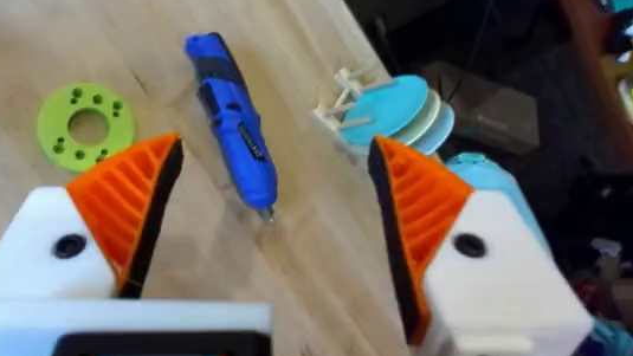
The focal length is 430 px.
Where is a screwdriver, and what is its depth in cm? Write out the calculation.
Position in the image: (231, 131)
Endpoints: (202, 35), (271, 216)
Size in the image = √((271 - 202)² + (216 - 35)²) = 194 px
Real size ≈ 21.9 cm
Distance from the camera = focal length · real size / size in the image = 430 · 21.9 / 194 = 48.5 cm
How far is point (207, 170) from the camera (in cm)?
49.3
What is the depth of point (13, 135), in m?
0.412
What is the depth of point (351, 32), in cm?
62.7
